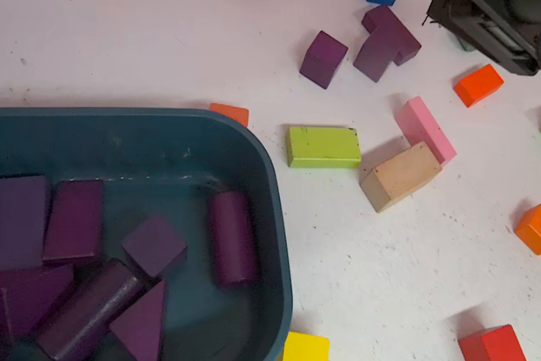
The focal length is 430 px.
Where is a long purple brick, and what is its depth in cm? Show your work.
Location: (68, 340)
Edge pixels: (71, 297), (107, 329)
Size in pixels = √((107 - 71)² + (329 - 297)²) = 48 px
Physical size ≈ 2.7 cm
Depth = focal length × physical size / size in pixels = 430 × 2.7 / 48 = 24.2 cm
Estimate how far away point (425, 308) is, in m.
0.337
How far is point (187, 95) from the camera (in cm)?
35.8
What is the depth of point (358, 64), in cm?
41.4
